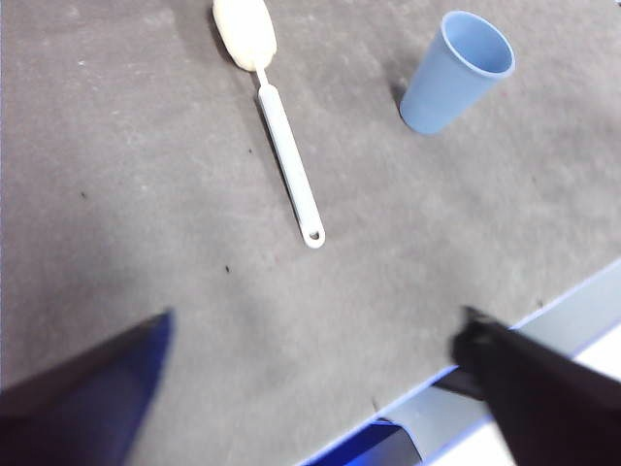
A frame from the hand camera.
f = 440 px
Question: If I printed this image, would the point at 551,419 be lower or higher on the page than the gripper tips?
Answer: lower

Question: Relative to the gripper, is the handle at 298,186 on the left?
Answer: yes

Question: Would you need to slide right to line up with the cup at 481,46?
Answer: yes

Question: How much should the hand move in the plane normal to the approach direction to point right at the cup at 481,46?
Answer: right 16 cm, up 9 cm

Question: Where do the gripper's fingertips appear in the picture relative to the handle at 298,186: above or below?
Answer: below

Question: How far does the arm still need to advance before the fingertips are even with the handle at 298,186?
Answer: 26 cm

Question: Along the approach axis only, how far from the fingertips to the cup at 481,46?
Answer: 37 cm

